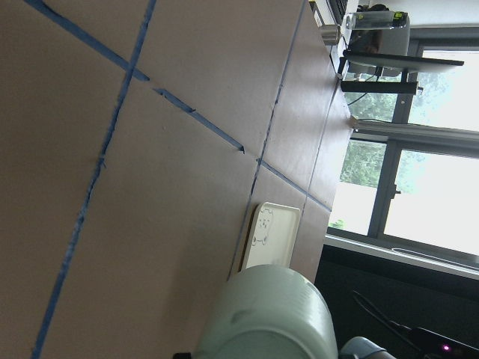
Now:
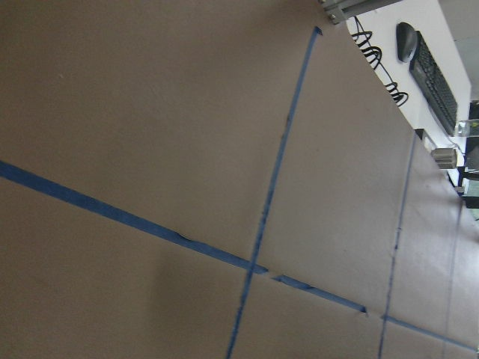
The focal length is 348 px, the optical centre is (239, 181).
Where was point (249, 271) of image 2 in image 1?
[128, 74]
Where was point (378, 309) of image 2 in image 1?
[254, 152]
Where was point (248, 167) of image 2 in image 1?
out of view
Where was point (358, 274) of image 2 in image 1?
[238, 114]
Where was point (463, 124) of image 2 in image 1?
[351, 16]
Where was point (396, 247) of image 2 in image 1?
[276, 102]
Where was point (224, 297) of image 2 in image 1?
[102, 91]
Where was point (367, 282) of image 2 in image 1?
[247, 125]
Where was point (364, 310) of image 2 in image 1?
[242, 149]
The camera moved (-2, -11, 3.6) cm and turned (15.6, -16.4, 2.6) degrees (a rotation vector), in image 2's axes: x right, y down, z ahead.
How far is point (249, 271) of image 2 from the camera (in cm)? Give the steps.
Same point in image 1: (128, 74)
Lens distortion: small
Without the rotation = (128, 74) rotated by (-15.6, 16.4, -2.6) degrees = (232, 178)
Parallax in y = 178 - 271 = -93 px
Pixels from centre = 178 - 181 = -3 px
Depth = (focal length · move down - pixels from centre · move ahead) / parallax = (348 · (-11) - (-3) · 3.6) / (-93) = (-3828 - (-10.8)) / (-93) = -3817.2 / (-93) = 41.0 cm
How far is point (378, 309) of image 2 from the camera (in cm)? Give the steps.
Same point in image 1: (254, 152)
Lens distortion: small
Without the rotation = (254, 152) rotated by (-15.6, 16.4, -2.6) degrees = (360, 246)
Parallax in y = 246 - 309 = -63 px
Pixels from centre = 246 - 181 = 65 px
Depth = (focal length · move down - pixels from centre · move ahead) / parallax = (348 · (-11) - 65 · 3.6) / (-63) = (-3828 - 234) / (-63) = -4062 / (-63) = 64.5 cm
